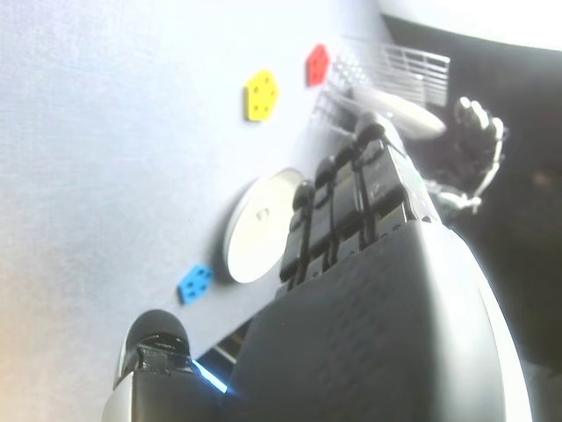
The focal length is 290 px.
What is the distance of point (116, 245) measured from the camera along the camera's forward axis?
25.7 centimetres

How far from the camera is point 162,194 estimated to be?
11.08 inches

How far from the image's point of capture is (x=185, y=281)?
0.341 m

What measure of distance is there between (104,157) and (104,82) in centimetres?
5.5

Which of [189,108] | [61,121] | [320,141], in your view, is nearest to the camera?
[61,121]

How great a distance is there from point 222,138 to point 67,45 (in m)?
0.156

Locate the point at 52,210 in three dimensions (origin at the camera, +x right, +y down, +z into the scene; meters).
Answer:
(-0.179, -0.010, 0.206)

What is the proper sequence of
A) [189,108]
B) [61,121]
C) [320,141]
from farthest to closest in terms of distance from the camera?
[320,141] > [189,108] > [61,121]

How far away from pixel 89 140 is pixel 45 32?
0.069 metres

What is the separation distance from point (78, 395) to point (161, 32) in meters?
0.340

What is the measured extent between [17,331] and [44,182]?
116 mm

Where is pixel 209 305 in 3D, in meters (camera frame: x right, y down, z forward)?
(-0.132, 0.117, 0.418)

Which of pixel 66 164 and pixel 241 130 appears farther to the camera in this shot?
pixel 241 130

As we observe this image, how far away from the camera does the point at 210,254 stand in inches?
14.67

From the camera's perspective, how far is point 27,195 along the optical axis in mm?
191

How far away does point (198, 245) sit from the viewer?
1.139 feet

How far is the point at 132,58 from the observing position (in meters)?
0.218

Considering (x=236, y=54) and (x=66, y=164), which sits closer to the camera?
(x=66, y=164)

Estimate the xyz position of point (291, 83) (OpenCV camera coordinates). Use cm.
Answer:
(-1.2, -19.4, 39.8)

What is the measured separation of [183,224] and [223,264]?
0.349 ft

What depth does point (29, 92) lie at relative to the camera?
174 millimetres

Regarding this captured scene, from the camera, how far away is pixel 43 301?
22.0 centimetres
